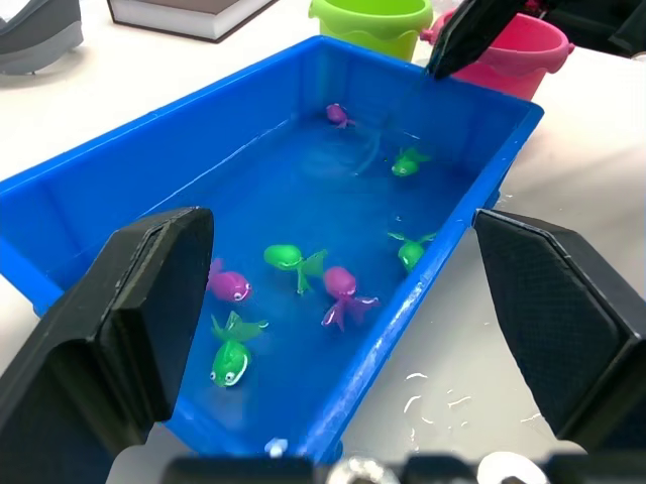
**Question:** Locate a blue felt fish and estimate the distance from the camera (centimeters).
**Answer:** not in frame

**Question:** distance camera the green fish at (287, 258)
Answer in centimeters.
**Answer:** approx. 23 cm

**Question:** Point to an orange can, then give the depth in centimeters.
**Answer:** not in the image

